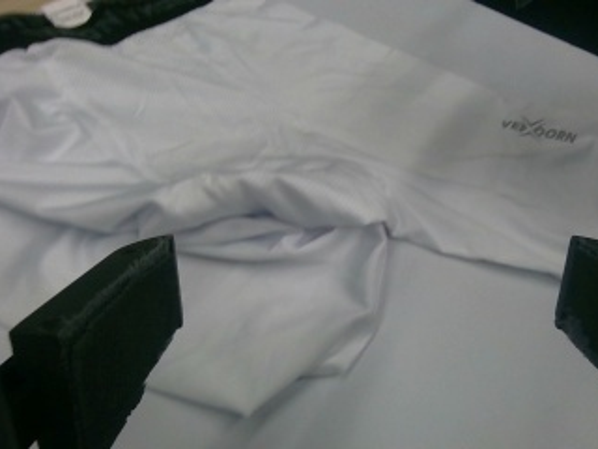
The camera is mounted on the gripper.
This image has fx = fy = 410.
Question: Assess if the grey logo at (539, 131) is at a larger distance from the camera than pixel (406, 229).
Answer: Yes.

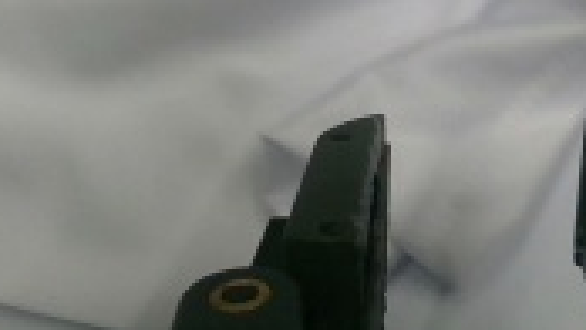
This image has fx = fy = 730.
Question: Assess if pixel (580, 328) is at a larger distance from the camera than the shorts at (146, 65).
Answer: No.

